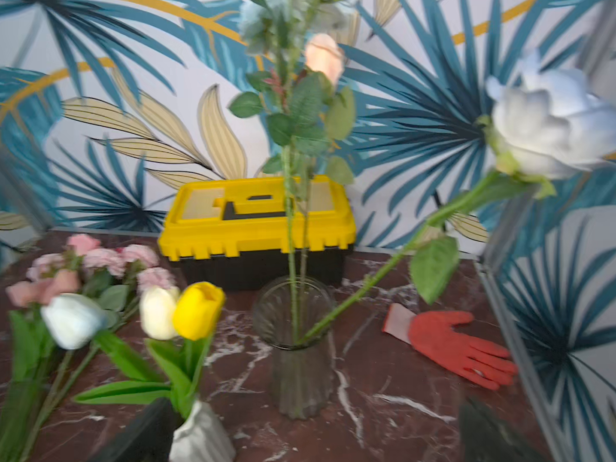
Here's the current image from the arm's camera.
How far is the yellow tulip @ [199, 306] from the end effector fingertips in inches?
6.3 inches
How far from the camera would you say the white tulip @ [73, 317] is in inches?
9.2 inches
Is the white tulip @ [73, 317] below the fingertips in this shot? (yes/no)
No
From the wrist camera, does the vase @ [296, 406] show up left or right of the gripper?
Left
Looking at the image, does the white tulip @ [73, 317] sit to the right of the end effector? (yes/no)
No
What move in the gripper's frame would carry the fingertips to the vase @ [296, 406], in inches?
Left by 1.1 inches; down by 12.0 inches; forward by 8.9 inches
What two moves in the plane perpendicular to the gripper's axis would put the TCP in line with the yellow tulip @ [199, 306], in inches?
Left by 3.6 inches; down by 2.1 inches
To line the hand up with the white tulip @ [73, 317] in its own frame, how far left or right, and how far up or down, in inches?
Left by 7.7 inches; down by 2.5 inches
